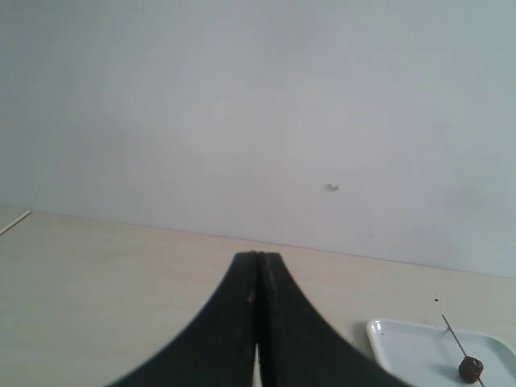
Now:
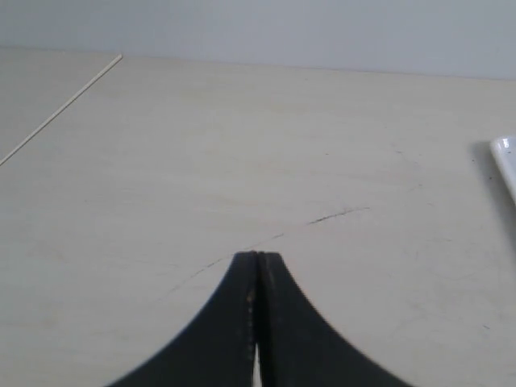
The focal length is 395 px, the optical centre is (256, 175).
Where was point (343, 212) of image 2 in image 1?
out of view
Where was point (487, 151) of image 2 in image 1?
[364, 332]
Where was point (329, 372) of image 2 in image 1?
on the gripper
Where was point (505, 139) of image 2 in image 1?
[377, 321]
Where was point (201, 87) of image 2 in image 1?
[109, 251]
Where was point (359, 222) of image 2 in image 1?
out of view
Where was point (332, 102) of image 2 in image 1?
hidden
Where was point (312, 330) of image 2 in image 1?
on the gripper
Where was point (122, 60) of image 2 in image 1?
[31, 215]
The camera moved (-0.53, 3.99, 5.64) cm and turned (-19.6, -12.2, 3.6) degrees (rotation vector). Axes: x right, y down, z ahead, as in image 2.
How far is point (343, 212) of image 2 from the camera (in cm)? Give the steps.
Match in image 1: out of view, so can't triangulate
Depth by eye ≈ 38.1 cm
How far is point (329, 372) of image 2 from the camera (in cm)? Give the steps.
Match in image 1: it moves with the camera, so can't triangulate
Depth by eye ≈ 6.2 cm
